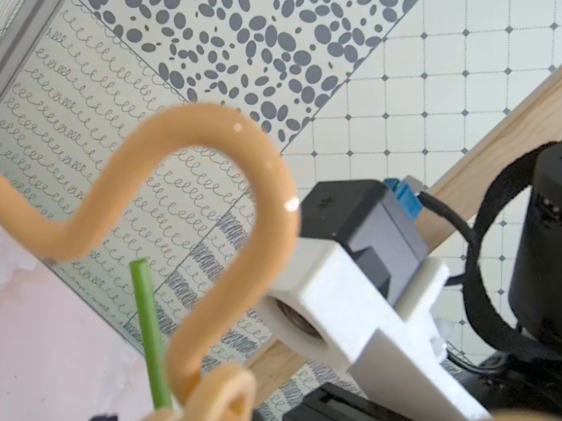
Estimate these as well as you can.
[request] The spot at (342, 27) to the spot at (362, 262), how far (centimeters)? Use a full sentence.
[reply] The actual distance between the spot at (342, 27) and the spot at (362, 262) is close to 47.6 centimeters.
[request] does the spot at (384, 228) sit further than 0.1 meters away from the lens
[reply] yes
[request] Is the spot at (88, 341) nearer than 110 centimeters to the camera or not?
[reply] yes
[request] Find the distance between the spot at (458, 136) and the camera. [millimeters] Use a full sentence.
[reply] Looking through the camera, the spot at (458, 136) is about 612 millimeters away.
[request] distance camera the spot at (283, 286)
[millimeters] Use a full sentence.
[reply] From the viewpoint of this photo, the spot at (283, 286) is 143 millimeters away.
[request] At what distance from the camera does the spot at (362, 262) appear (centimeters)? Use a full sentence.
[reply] The z-distance from the camera to the spot at (362, 262) is 15.0 centimeters.
